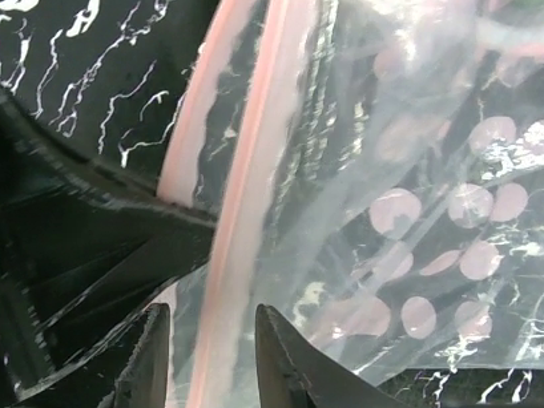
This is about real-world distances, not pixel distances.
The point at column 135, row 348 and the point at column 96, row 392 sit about 0.02 m from each other.
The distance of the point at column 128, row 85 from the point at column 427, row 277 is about 0.24 m.
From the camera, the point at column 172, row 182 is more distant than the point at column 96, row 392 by 0.09 m.
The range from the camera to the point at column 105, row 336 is 0.16 m.
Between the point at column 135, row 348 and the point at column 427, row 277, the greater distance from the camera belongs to the point at column 427, row 277.
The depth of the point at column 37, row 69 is 0.37 m.
